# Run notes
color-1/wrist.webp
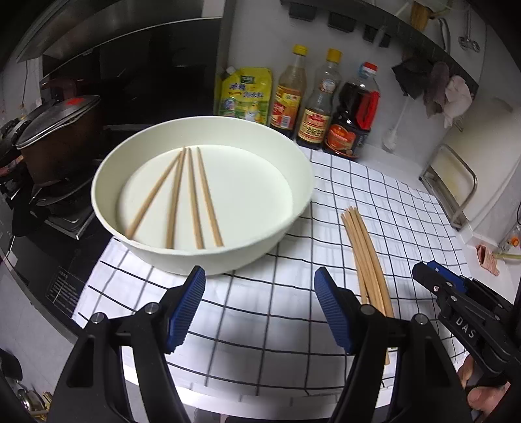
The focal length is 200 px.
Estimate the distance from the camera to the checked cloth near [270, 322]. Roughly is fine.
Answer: 0.19m
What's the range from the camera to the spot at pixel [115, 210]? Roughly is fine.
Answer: 0.22m
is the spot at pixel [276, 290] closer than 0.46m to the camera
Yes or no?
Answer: Yes
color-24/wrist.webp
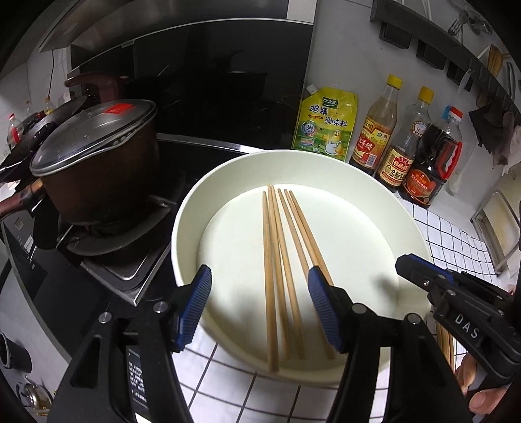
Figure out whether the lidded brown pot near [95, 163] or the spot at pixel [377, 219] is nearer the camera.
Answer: The lidded brown pot near [95, 163]
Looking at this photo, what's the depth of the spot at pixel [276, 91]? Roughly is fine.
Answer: 0.32m
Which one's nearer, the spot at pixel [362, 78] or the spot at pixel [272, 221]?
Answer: The spot at pixel [272, 221]
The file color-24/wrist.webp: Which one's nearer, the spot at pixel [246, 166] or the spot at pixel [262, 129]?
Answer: The spot at pixel [246, 166]
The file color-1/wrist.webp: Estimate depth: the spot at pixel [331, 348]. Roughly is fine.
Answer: 0.17m
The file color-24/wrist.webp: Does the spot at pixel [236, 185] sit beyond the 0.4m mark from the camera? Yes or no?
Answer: No
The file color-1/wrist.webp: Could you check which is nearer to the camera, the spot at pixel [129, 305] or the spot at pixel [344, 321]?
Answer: The spot at pixel [344, 321]
